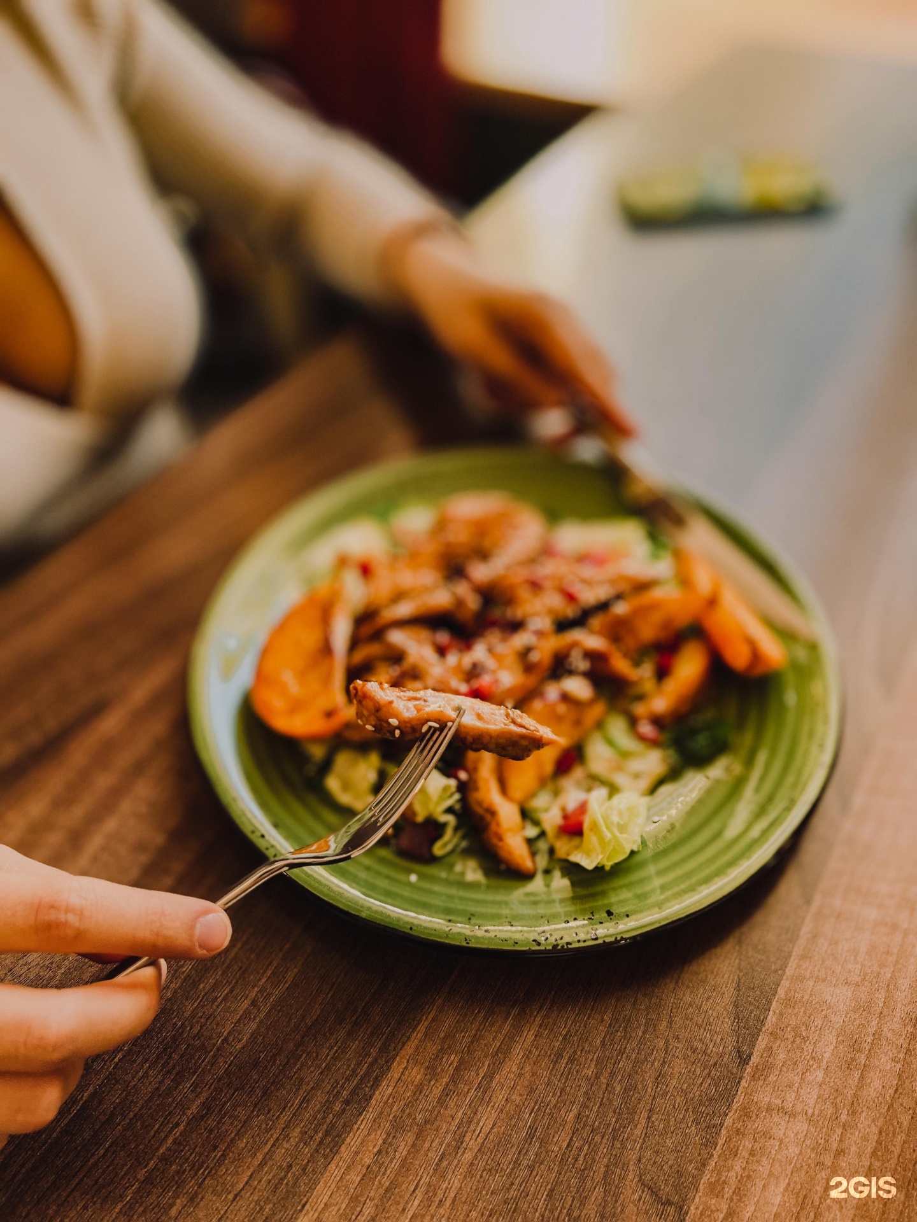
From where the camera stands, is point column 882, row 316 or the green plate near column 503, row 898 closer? the green plate near column 503, row 898
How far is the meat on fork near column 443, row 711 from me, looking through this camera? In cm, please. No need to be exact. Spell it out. thirty-eight centimetres
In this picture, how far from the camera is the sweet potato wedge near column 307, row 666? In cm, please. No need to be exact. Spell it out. forty-five centimetres
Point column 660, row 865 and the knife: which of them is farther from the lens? the knife
